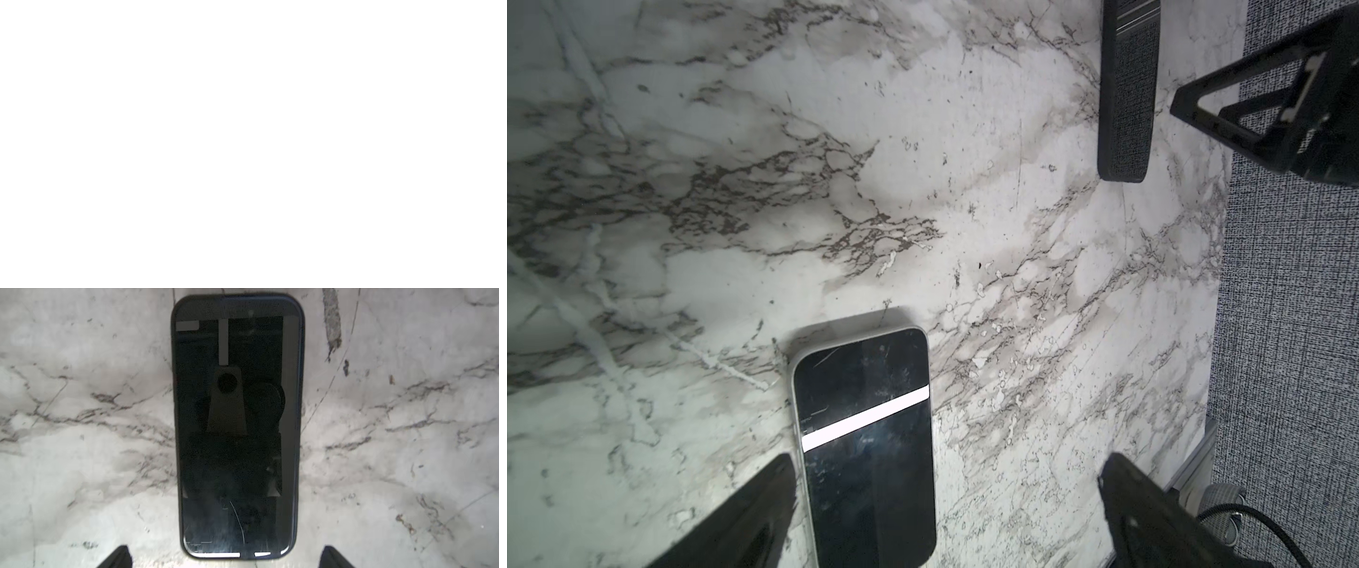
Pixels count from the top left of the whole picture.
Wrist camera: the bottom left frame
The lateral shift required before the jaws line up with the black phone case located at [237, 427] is 0.3 inches to the right.
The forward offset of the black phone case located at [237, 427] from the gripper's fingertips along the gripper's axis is 2.6 inches.
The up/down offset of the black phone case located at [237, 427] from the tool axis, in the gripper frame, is 0.9 inches up.
